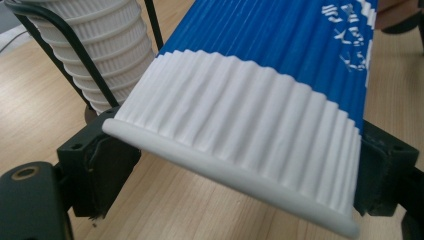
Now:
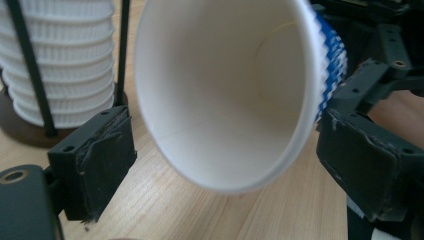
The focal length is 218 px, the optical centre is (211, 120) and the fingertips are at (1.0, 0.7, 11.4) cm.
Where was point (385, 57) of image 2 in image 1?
out of view
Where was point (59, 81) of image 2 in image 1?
[114, 72]
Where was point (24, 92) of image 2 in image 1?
[93, 90]
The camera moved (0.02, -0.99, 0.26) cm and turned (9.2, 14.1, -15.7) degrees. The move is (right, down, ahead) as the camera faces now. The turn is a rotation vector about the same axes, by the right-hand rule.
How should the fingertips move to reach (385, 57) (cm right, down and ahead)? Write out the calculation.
Same point in image 1: out of view, so can't triangulate
Estimated depth ≈ 11.4 cm
Right of the camera = (x − centre x) × depth ÷ focal length = (385 − 211) × 11.4 ÷ 218 = 9.1 cm
Down from the camera = (y − centre y) × depth ÷ focal length = (57 − 120) × 11.4 ÷ 218 = -3.3 cm
Offset = (right, down, depth) − fingertips = (9.1, -3.3, 11.4) − (1.0, 0.7, 11.4) = (8.1, -4.0, 0.0) cm
Between the fingers? no
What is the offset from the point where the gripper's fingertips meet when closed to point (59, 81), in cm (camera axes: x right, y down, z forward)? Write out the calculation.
Same point in image 1: (114, 72)
Lens distortion: small
Corrected for the turn = (114, 72) rotated by (-9.2, -14.1, 15.7) degrees = (61, 68)
Shift in y = 68 − 81 = -13 px
Pixels from centre = 68 − 120 = -52 px
Depth = (focal length × move down − pixels from centre × move ahead) ÷ shift = (218 × (-0.99) − (-52) × 0.26) ÷ (-13) = (-215.82 − (-13.52)) ÷ (-13) = -202.3 ÷ (-13) = 15.6 cm
Right of the camera ≈ -11.1 cm
Down from the camera ≈ -2.8 cm
Offset = (right, down, depth) − fingertips = (-11.1, -2.8, 15.6) − (1.0, 0.7, 11.4) = (-12.1, -3.5, 4.2) cm
Between the fingers? no
